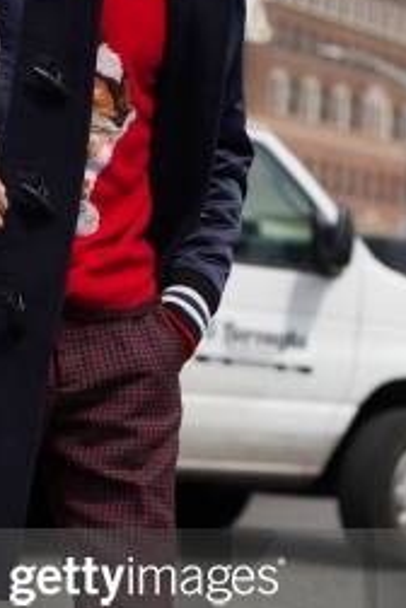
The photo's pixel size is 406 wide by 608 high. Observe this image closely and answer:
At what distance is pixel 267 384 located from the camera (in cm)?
1126

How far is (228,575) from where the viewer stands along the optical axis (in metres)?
3.97

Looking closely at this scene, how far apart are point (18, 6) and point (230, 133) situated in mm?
499

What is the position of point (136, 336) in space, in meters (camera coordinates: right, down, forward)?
(-0.10, 0.05, 3.88)

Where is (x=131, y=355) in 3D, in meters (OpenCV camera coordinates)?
(-0.11, 0.08, 3.86)

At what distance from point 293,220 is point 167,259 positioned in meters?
7.30

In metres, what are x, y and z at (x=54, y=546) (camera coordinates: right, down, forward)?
(-0.22, 0.36, 3.78)

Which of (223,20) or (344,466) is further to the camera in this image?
(344,466)

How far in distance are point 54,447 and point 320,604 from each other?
1.85ft

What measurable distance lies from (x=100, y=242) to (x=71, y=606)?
1.81 feet

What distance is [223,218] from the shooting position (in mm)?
4079

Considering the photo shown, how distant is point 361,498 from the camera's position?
11385mm

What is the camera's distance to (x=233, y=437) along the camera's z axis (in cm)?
1124

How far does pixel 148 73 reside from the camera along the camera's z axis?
393 cm

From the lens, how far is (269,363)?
36.9 feet

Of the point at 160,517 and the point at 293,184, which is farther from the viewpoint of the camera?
the point at 293,184

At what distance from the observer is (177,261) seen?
399 centimetres

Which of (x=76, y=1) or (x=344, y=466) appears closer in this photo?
(x=76, y=1)

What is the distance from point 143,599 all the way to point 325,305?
758 centimetres

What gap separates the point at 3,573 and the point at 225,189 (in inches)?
29.4

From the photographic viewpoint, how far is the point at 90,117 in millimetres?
3815
